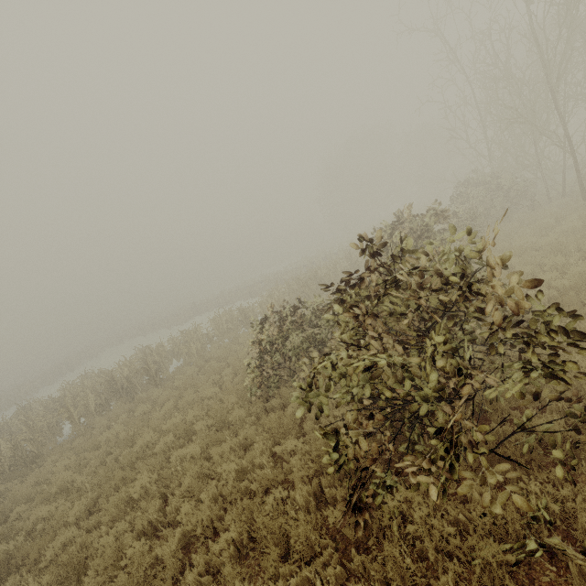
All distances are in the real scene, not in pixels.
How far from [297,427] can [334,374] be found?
319cm

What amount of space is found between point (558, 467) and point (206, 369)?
1184 cm

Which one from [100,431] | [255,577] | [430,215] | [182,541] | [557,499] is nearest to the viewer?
[557,499]

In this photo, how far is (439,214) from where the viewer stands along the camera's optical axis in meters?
9.30

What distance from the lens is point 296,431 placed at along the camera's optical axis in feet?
22.1

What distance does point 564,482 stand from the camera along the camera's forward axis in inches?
144

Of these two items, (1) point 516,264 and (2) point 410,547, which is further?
(1) point 516,264

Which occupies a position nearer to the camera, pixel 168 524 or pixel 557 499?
pixel 557 499

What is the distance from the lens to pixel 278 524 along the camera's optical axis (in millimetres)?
4402

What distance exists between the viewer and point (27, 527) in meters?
7.36

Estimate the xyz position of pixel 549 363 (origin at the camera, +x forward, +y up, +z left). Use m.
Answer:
(3.11, -0.75, -2.73)

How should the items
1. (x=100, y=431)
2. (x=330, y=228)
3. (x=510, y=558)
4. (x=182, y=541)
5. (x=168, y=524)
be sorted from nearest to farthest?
(x=510, y=558) < (x=182, y=541) < (x=168, y=524) < (x=100, y=431) < (x=330, y=228)

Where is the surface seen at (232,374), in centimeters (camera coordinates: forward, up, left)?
(1153, -323, 240)

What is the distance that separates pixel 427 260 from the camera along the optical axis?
3.81 m

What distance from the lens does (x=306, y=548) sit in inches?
164

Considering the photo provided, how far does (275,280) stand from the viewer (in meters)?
30.9

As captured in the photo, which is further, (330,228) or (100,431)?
(330,228)

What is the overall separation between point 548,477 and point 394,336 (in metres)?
2.68

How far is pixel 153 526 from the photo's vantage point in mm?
6020

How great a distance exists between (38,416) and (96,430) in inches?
169
